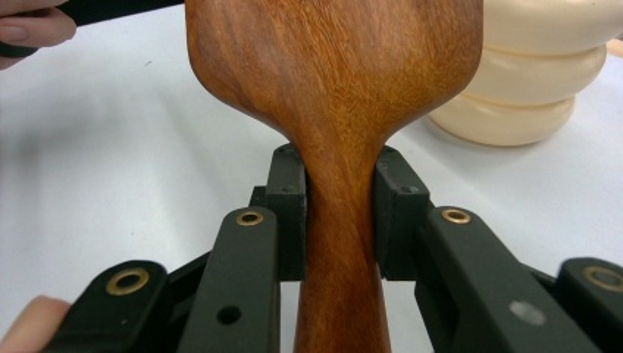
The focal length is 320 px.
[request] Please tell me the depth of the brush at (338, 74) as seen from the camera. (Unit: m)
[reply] 0.089m
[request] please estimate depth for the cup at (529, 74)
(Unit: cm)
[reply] 17.7cm
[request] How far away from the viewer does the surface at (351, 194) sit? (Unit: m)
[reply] 0.090m
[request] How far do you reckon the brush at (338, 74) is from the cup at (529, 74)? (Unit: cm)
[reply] 14.7cm
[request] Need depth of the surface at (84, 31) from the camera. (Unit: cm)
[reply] 39.0cm
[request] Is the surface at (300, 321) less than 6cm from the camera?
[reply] no
